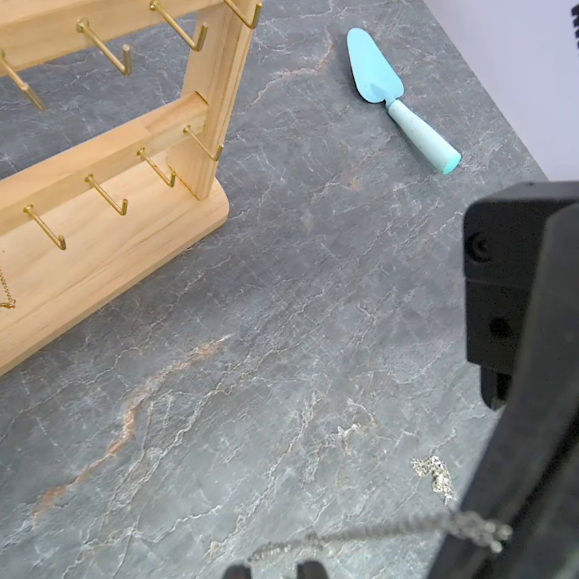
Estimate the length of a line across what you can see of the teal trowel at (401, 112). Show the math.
Physical size ≈ 19.3 cm
Edge pixels: (347, 41), (447, 173)
Size in pixels = sqrt((447 - 347)^2 + (173 - 41)^2) = 166 px
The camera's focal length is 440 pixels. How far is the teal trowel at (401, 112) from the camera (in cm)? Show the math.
Distance from the camera = focal length * physical size / size in pixels = 440 * 19.3 / 166 = 51.2 cm
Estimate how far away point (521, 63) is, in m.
0.607
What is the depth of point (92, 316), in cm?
32.5
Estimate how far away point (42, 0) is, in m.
0.176
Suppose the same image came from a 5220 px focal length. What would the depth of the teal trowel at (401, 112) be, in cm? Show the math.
Distance from the camera = focal length * physical size / size in pixels = 5220 * 19.3 / 166 = 606.9 cm
